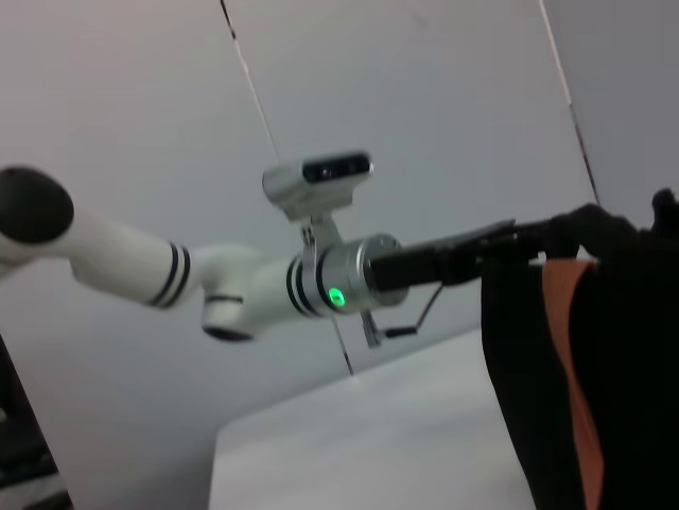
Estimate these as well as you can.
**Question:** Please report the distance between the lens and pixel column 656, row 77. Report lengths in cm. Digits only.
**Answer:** 77

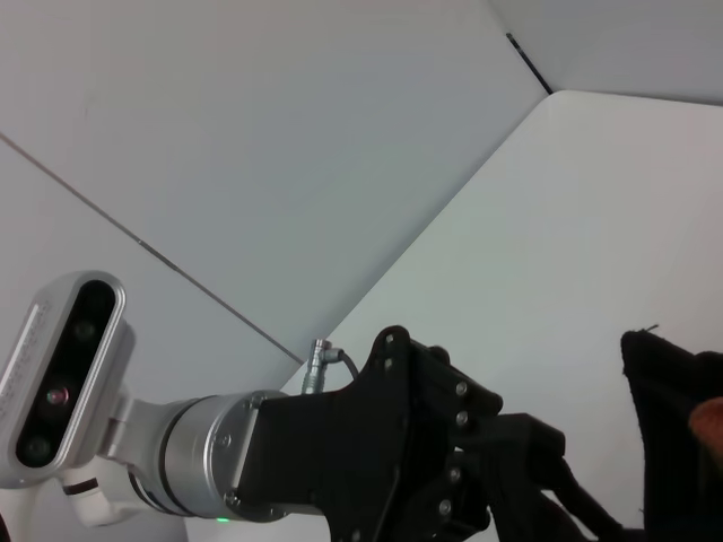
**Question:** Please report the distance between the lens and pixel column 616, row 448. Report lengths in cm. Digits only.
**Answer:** 42

